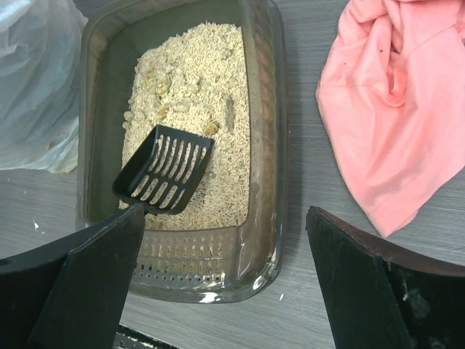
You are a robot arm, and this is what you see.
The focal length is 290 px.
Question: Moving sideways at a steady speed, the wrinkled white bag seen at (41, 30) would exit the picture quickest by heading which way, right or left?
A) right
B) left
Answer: B

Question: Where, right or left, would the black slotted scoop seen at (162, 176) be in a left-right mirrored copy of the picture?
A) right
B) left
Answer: A

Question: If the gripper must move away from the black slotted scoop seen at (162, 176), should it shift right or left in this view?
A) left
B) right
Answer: B

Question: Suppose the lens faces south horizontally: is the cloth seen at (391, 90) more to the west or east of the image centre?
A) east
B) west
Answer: B

